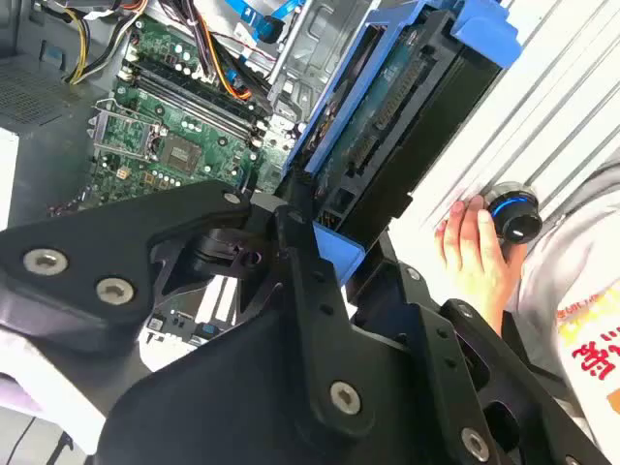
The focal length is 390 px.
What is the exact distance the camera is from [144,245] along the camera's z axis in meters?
0.077

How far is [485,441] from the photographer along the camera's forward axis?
0.220 ft

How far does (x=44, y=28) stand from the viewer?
1.282 feet

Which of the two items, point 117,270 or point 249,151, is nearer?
point 117,270

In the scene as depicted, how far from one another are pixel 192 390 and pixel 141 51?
0.419 m

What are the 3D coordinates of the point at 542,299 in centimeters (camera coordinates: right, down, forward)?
(39.5, 11.7, 64.4)

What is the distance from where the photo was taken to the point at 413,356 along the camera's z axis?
0.283 ft

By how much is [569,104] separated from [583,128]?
0.123 ft

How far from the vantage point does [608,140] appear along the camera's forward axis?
1.466 feet

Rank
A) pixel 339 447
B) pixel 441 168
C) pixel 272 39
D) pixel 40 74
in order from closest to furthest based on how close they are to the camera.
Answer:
1. pixel 339 447
2. pixel 272 39
3. pixel 40 74
4. pixel 441 168

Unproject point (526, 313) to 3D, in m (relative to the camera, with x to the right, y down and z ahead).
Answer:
(0.382, 0.145, 0.667)

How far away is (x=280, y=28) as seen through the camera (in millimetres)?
327

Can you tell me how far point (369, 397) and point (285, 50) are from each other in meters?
0.258

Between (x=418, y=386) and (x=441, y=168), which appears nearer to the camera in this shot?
(x=418, y=386)

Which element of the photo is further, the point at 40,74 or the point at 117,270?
the point at 40,74

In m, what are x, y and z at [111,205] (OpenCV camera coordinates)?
(-0.042, -0.005, 0.082)

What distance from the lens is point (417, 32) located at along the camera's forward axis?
107 millimetres

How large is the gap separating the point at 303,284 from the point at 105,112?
41.0 cm

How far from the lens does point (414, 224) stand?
1.684 ft

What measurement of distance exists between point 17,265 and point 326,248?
7.9 cm

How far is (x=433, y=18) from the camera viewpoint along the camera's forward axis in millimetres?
101

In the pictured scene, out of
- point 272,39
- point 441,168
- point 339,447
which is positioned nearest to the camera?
point 339,447

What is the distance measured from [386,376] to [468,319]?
48mm
